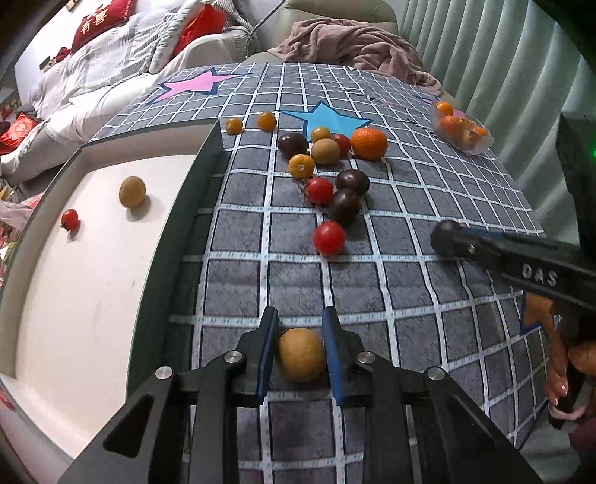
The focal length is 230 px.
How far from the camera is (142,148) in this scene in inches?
7.55

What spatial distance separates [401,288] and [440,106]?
34.6 centimetres

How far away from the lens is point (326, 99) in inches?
12.00

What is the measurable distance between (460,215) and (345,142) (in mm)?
142

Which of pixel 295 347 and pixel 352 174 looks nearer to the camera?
pixel 295 347

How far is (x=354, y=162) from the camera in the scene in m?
0.21

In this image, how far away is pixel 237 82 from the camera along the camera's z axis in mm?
338

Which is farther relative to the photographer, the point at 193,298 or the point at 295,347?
the point at 193,298

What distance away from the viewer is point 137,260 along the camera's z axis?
135 mm

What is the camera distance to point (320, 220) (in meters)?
0.17

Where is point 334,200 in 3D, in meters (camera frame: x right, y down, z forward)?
(0.024, -0.039, 0.161)

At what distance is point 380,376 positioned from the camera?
0.06 metres

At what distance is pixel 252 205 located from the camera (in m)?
0.17

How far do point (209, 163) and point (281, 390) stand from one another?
0.18 m

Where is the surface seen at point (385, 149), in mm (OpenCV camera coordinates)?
(87, -108, 207)

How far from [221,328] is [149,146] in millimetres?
213

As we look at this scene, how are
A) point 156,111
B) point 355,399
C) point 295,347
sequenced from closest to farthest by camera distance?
point 355,399
point 295,347
point 156,111

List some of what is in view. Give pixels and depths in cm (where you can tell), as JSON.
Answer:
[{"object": "grid-patterned tabletop", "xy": [409, 282], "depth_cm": 15.0}, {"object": "red cushion", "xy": [99, 22]}, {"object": "round tan-brown fruit", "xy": [301, 354], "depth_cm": 9.6}, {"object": "white dark-rimmed tray", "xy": [75, 298]}]
